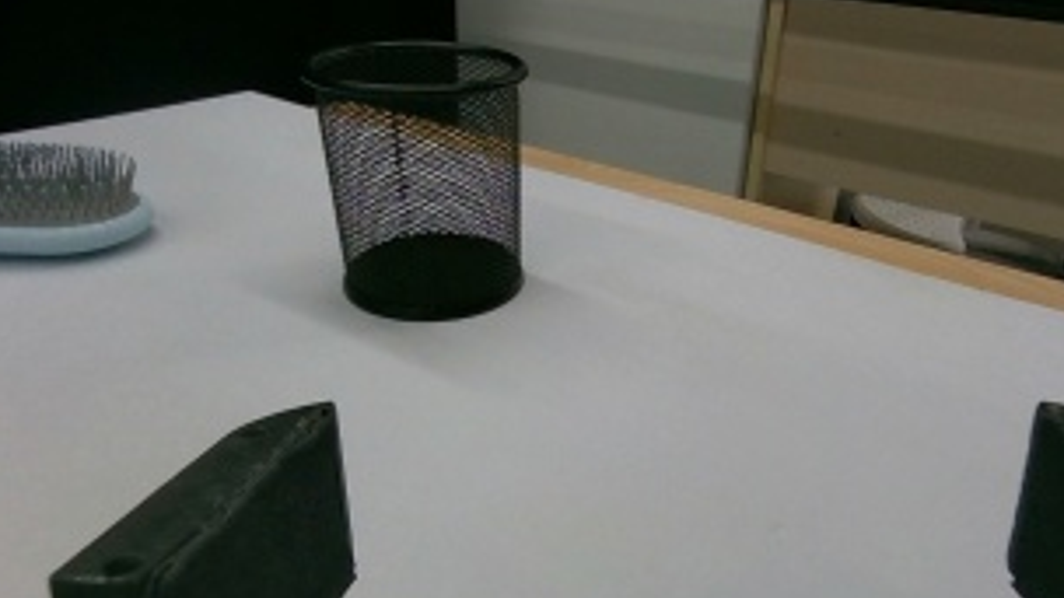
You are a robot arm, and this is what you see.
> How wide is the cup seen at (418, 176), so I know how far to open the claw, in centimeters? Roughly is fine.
Around 8 centimeters across.
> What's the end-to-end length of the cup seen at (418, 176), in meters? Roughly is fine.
Estimated 0.13 meters.
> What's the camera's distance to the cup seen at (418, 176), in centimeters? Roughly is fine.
The camera is 29 centimeters from the cup seen at (418, 176).
